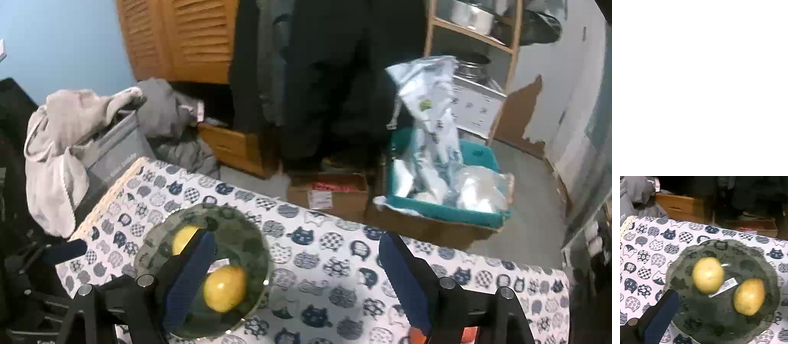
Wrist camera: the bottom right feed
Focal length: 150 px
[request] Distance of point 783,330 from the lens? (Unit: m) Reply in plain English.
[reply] From the lens, point 783,330 is about 0.259 m away.
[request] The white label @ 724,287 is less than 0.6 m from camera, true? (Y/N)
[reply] Y
